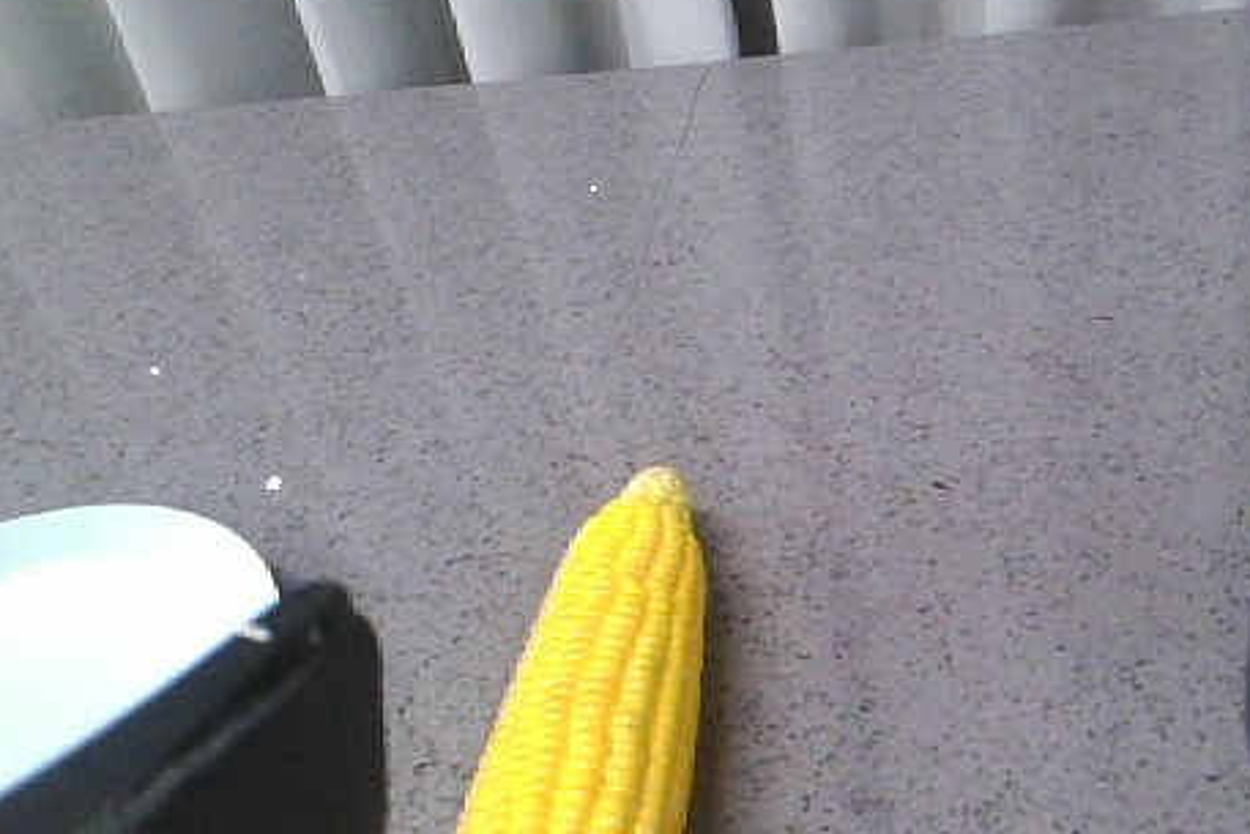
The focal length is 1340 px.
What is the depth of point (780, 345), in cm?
50.4
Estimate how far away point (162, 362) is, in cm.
55.1
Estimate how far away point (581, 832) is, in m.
0.284
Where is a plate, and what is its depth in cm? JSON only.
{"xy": [56, 646], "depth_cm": 41.7}
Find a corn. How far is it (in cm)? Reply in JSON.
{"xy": [583, 747], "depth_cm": 30.1}
